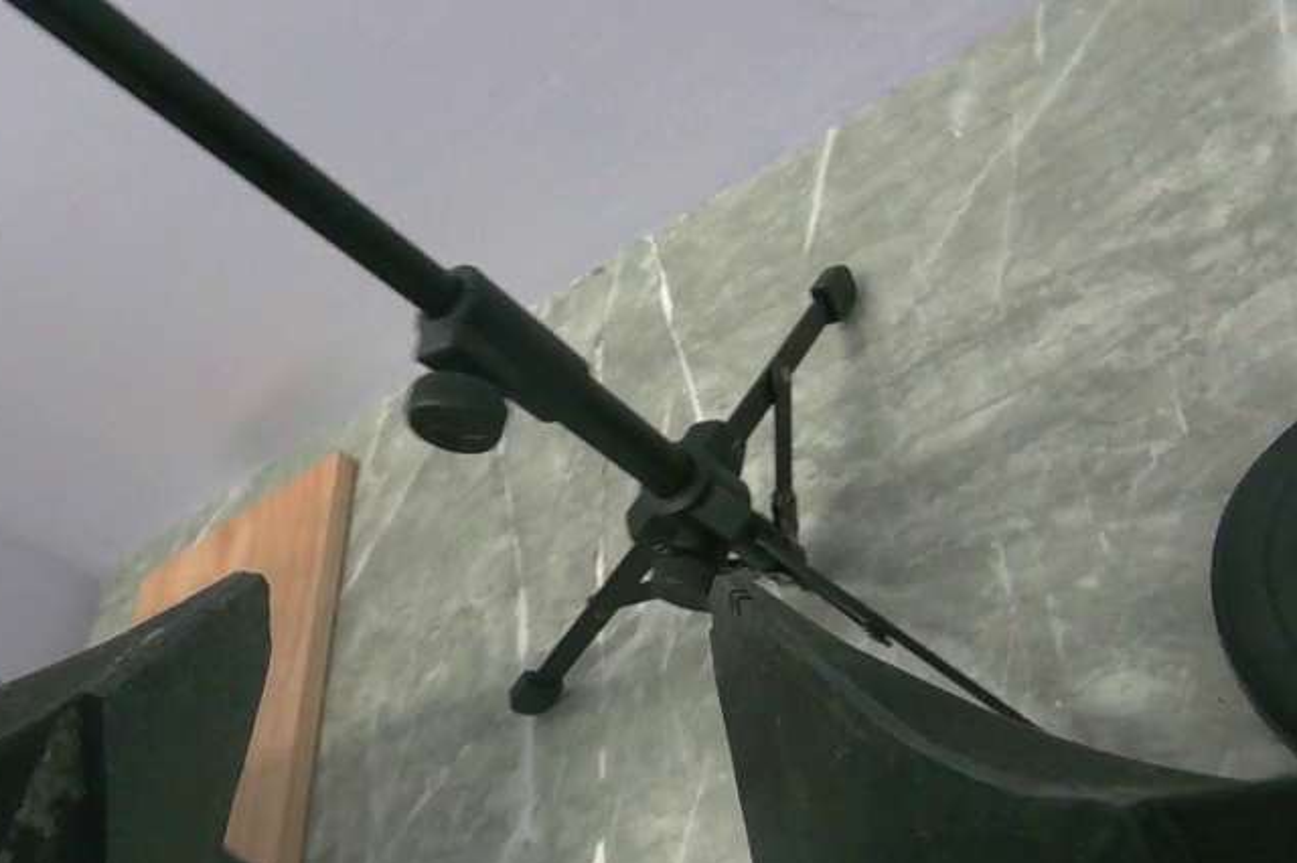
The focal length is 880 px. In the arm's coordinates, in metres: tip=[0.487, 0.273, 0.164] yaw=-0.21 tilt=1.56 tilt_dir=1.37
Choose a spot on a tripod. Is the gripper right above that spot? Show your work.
Tripod: pixel (495, 355)
Where the gripper would land: (879, 814)
Error right in the image ≈ 0.001 m
Error up in the image ≈ 0.059 m
Image right, in the arm's axes = (cos(yaw), sin(yaw)) = (cos(-0.21), sin(-0.21)) = (0.978, -0.208)
Image up, in the arm's axes = (-sin(yaw), cos(yaw)) = (0.208, 0.978)
Move = error right × image right + error up × image up = 0.001 × (0.978, -0.208) + 0.059 × (0.208, 0.978) = (0.013, 0.057) m
New position = tip + move = (0.487, 0.273) + (0.013, 0.057) = (0.500, 0.330) m
Length of the move = √(0.013² + 0.057²) = 0.058 m
Lined up (within 0.02 m)? 0.058 ≥ 0.02, so no
